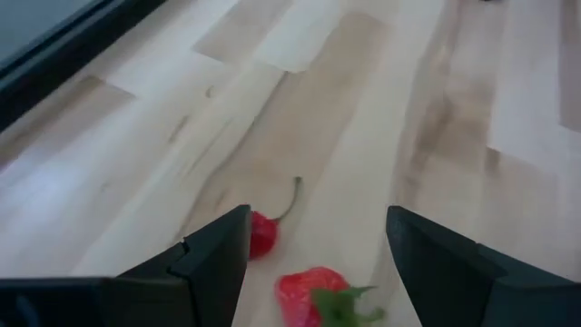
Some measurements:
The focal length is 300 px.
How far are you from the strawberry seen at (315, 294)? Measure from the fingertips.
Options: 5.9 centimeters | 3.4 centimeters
3.4 centimeters
